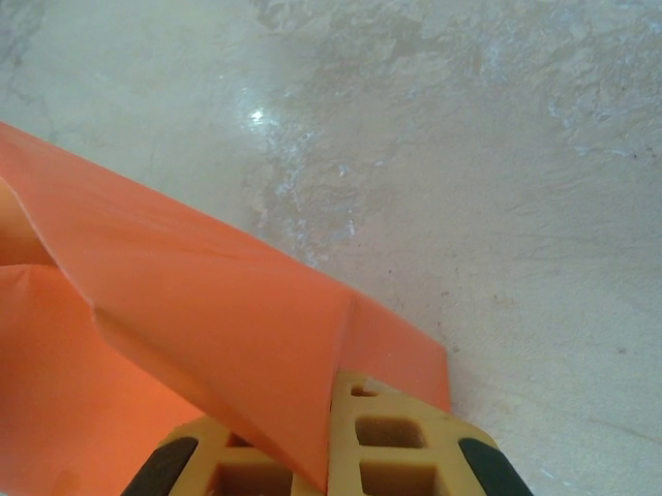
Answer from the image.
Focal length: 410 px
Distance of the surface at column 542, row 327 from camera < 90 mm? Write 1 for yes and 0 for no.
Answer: 0
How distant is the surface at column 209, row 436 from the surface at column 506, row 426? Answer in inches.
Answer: I get 7.4 in.
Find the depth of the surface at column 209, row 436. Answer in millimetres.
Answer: 65 mm or so.
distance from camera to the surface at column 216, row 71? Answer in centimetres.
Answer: 35.5 cm, roughly.
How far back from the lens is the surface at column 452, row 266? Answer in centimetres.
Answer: 23.4 cm from the camera.
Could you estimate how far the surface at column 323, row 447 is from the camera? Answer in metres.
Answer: Around 0.062 m.
